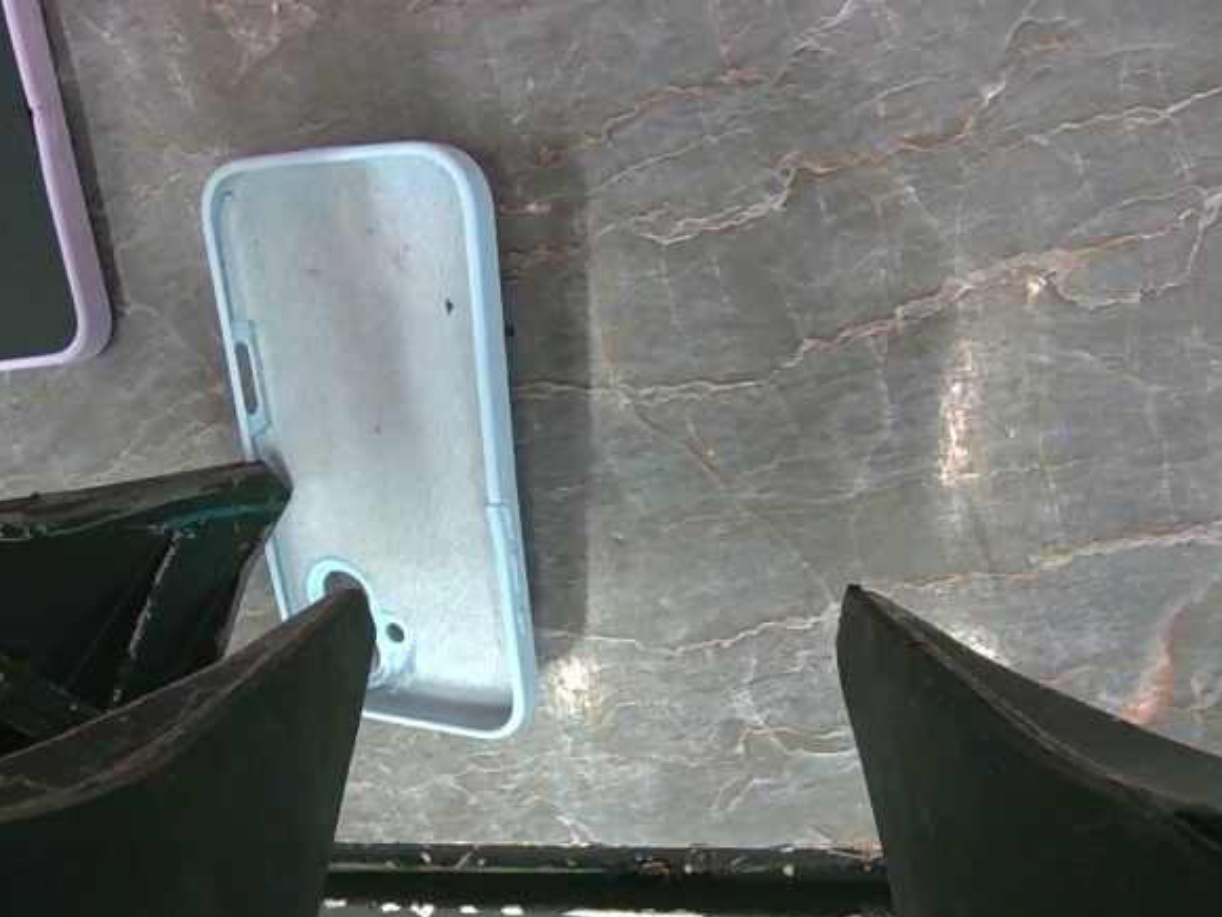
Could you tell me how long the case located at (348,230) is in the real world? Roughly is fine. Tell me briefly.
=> From one end to the other, the case located at (348,230) is roughly 0.16m.
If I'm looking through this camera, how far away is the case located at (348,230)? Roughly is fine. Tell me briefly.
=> The depth of the case located at (348,230) is 0.24m.
